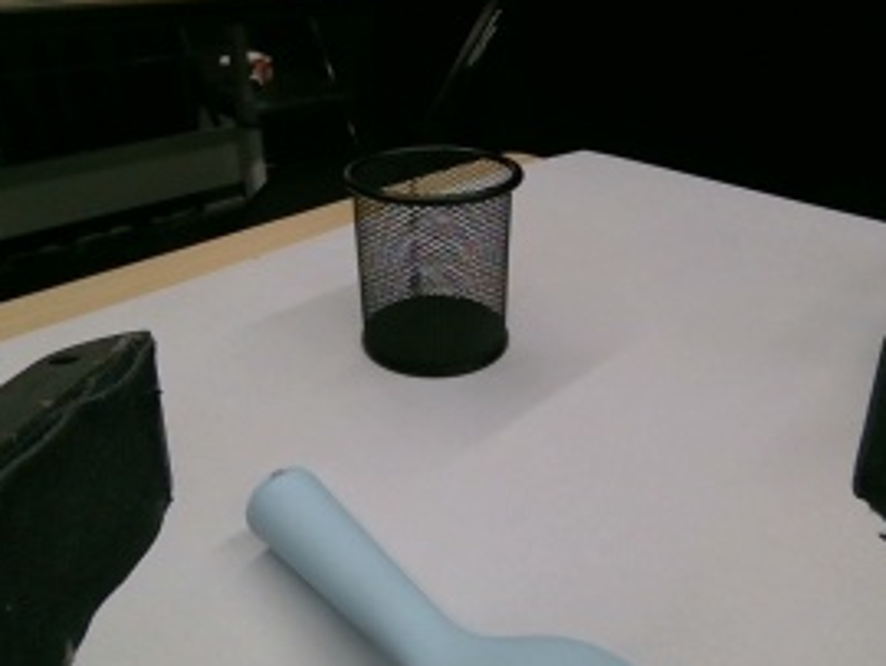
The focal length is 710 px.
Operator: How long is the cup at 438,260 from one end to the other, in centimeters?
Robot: 12.7
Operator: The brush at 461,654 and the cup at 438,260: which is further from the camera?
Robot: cup
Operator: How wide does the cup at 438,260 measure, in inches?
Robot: 3.0
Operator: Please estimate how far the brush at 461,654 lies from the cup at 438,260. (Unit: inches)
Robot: 7.8
